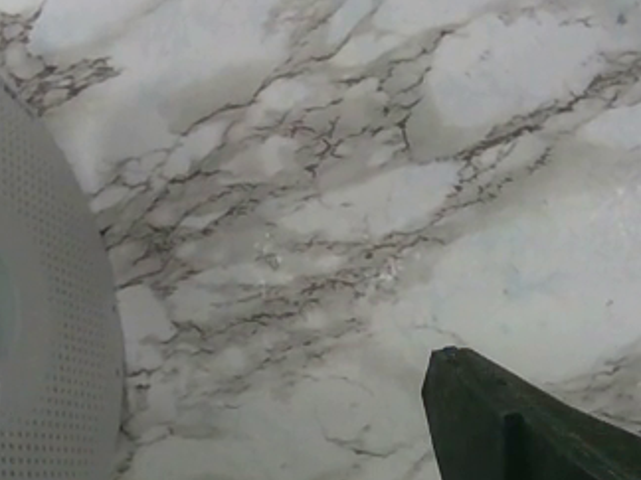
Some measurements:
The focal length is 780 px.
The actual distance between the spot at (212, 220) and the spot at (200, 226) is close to 0.6 cm.
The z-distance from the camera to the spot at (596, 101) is 30.8 cm.
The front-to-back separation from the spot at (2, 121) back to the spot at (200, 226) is 4.8 cm.
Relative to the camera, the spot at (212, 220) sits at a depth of 34.5 cm.
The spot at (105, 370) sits 33.2 cm from the camera.
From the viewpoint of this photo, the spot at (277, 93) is 34.1 cm away.
